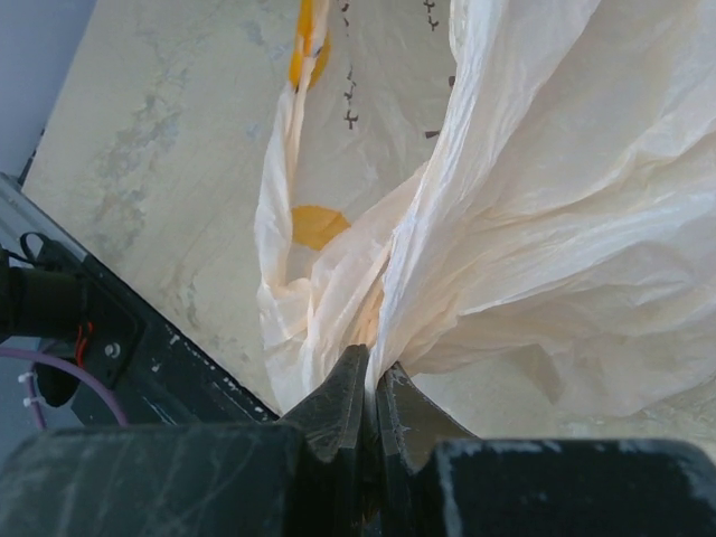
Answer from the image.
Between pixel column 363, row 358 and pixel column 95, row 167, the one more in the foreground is pixel column 363, row 358.
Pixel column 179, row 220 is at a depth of 444 mm.
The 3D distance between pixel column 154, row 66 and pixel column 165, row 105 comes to 55 mm.
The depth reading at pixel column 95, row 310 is 469 mm.
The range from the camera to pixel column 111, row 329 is 452 mm.
